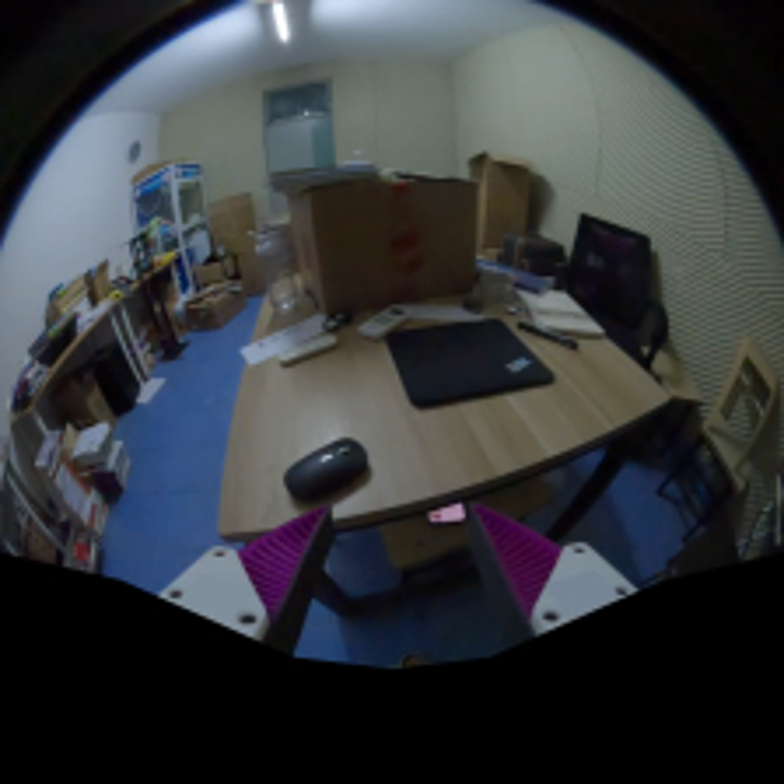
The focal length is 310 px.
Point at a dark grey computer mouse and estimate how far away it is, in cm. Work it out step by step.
Location: (327, 463)
Opposite edges: (316, 449), (338, 493)
Apparent size = √((338 − 316)² + (493 − 449)²) = 49 px
True size ≈ 5.6 cm
Depth = focal length × true size ÷ apparent size = 310 × 5.6 ÷ 49 = 35.4 cm
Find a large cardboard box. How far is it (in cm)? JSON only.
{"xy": [379, 239], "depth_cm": 61.1}
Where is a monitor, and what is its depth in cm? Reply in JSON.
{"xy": [614, 278], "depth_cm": 119.4}
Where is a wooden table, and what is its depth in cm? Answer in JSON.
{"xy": [526, 428], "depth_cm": 39.2}
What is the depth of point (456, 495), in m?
0.33
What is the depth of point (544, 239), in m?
1.78
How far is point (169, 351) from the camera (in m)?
2.06
